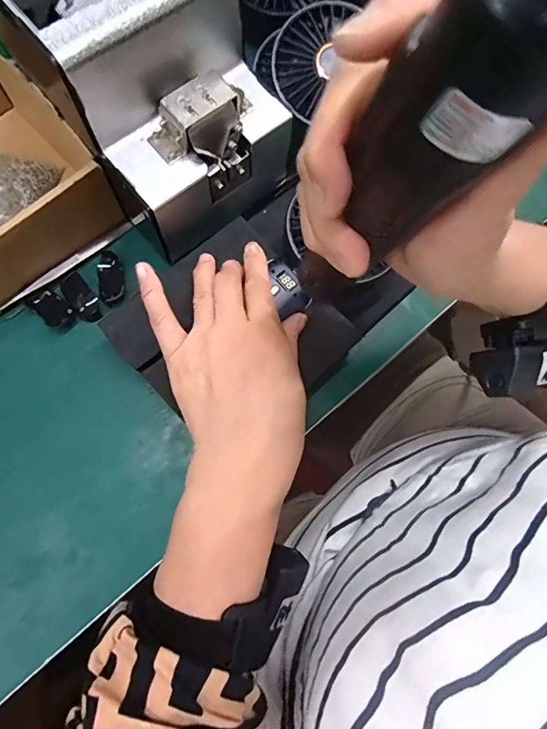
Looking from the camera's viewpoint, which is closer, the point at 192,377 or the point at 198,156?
the point at 192,377

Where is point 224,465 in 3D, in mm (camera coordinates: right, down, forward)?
(-27, 55, 240)

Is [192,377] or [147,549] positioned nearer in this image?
[192,377]

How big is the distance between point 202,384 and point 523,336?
0.191 m

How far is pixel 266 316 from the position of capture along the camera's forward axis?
10.39 inches

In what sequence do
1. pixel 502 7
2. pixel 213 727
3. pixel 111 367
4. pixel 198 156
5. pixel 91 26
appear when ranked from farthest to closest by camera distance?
pixel 111 367 → pixel 198 156 → pixel 91 26 → pixel 213 727 → pixel 502 7

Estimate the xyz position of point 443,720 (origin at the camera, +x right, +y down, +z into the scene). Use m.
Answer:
(0.065, 0.136, 0.168)

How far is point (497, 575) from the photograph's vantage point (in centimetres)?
21.7

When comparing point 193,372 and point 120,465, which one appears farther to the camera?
point 120,465

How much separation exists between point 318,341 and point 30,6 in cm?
28.3

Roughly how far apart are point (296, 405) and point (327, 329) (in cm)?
8.7

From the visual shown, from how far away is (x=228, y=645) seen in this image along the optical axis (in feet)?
0.726

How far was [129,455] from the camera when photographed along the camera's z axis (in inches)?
12.60

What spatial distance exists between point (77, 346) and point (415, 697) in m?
0.303

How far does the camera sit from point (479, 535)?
0.243m

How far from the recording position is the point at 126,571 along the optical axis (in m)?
0.297

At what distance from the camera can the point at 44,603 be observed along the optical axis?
29.0 centimetres

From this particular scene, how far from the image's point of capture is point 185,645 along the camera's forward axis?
0.712 ft

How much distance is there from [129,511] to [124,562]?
33 mm

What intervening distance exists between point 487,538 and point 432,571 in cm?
3.5

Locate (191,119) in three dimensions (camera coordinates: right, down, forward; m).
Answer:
(-0.052, -0.155, 0.277)

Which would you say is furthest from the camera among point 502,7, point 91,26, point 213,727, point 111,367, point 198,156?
point 111,367

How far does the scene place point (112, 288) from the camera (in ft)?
1.136
